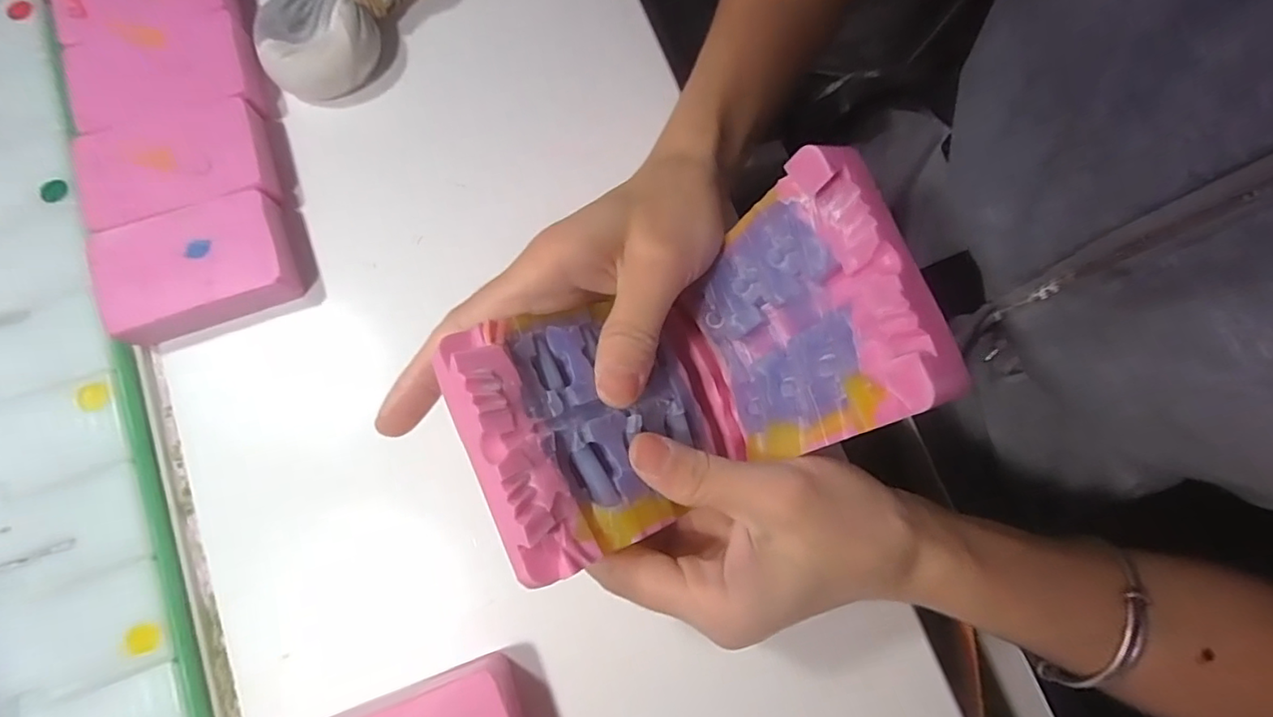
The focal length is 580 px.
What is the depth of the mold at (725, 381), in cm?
19.0
